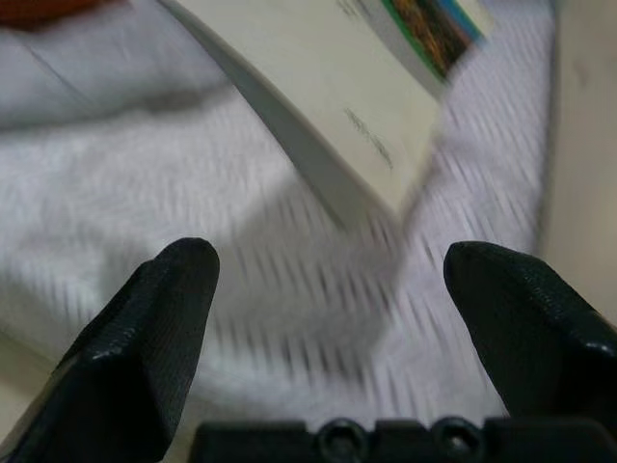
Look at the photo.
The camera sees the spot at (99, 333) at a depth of 6.1 cm.
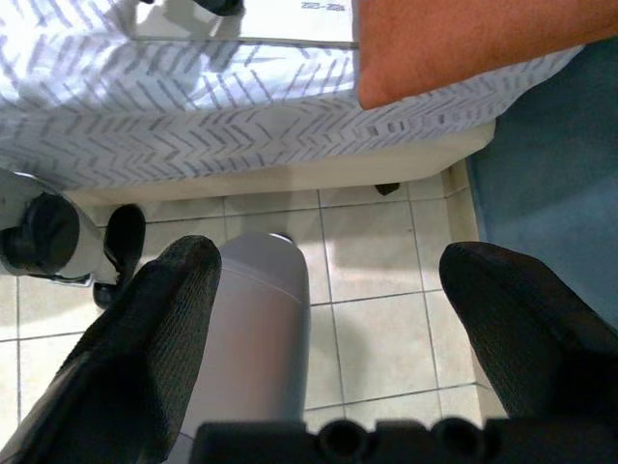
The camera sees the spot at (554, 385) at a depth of 6.3 cm.
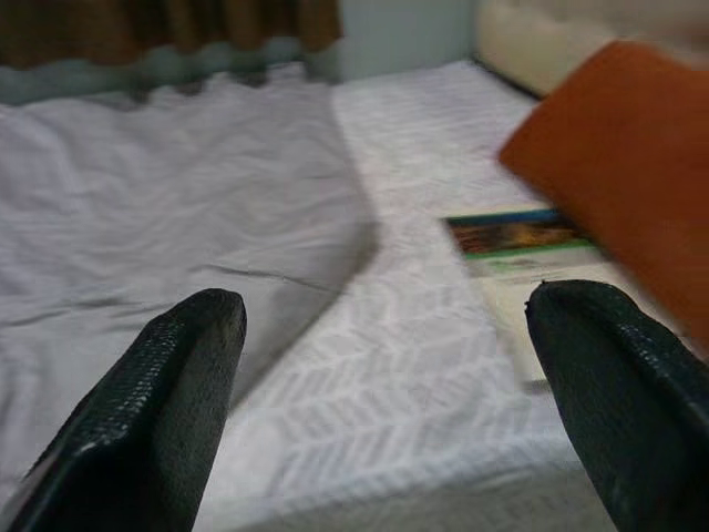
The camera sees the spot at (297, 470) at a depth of 36.8 cm.
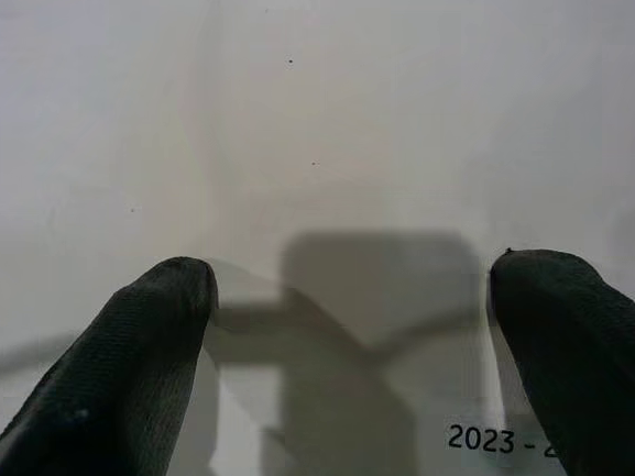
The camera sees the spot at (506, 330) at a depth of 8.9 cm.
